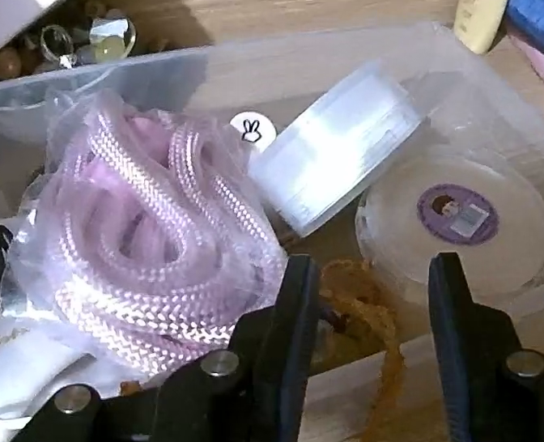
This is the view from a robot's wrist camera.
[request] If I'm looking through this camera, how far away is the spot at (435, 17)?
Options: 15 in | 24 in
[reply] 15 in
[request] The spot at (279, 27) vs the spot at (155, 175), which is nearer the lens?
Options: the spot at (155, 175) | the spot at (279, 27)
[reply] the spot at (155, 175)
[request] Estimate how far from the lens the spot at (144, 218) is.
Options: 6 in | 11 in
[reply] 6 in
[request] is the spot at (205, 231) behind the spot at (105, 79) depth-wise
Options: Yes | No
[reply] No
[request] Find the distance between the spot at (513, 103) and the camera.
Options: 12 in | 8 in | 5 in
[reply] 8 in
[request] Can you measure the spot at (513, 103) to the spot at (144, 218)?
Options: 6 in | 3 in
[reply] 6 in
